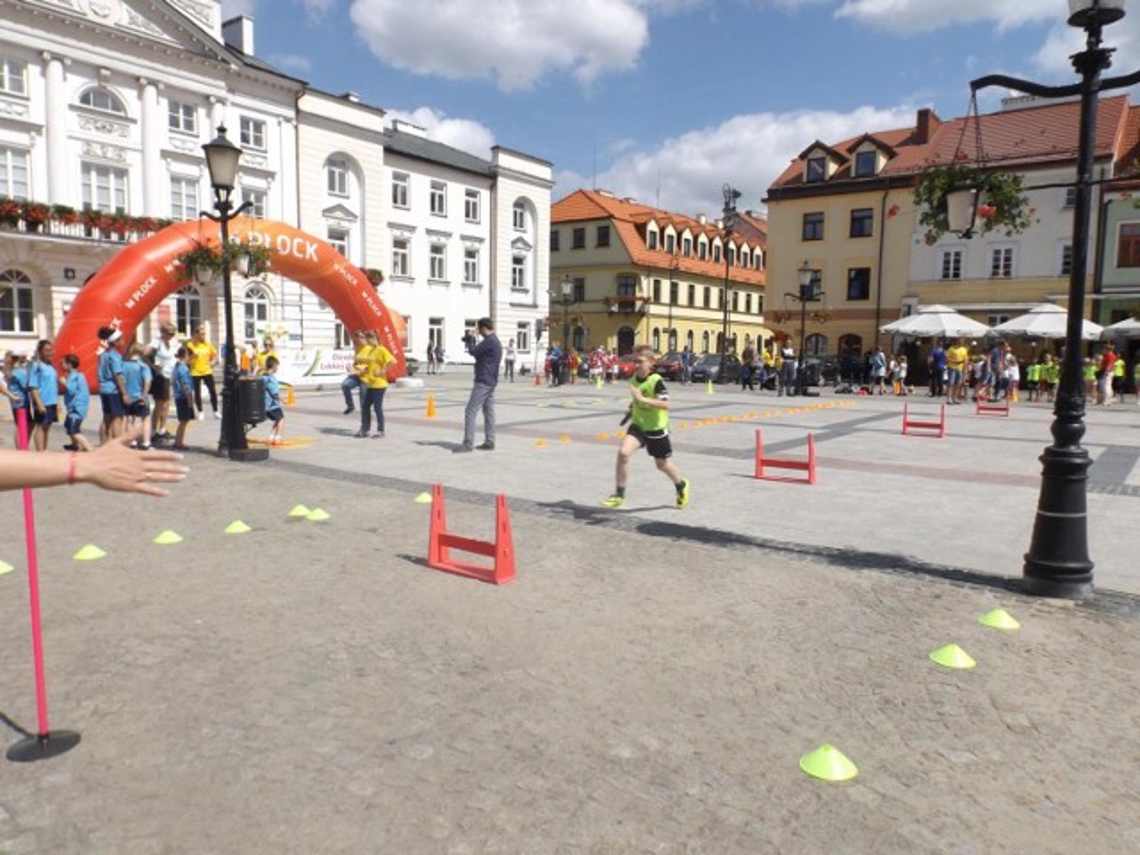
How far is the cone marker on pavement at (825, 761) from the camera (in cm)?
316.0
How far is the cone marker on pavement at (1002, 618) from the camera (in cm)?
484.6
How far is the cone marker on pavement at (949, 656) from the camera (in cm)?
426.6
